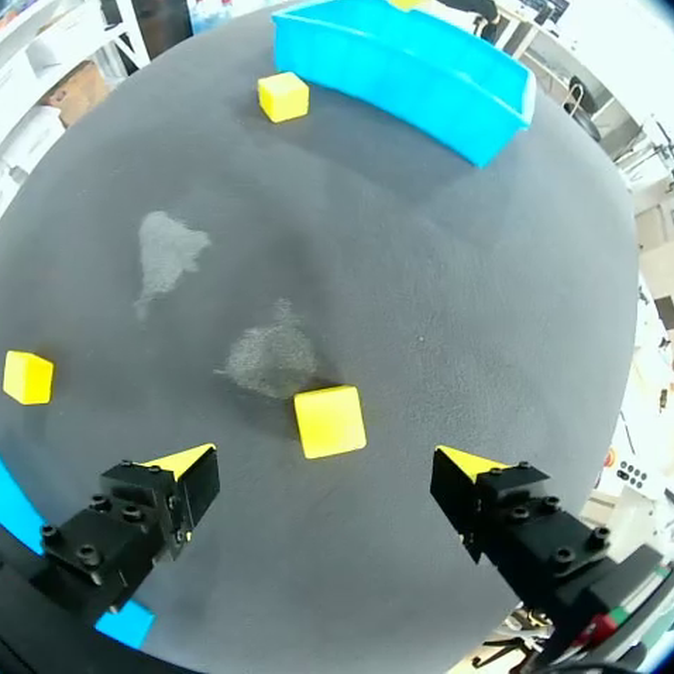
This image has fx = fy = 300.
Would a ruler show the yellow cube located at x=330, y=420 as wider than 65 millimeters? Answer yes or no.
no
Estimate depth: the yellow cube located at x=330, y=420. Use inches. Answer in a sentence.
The depth of the yellow cube located at x=330, y=420 is 5 inches.
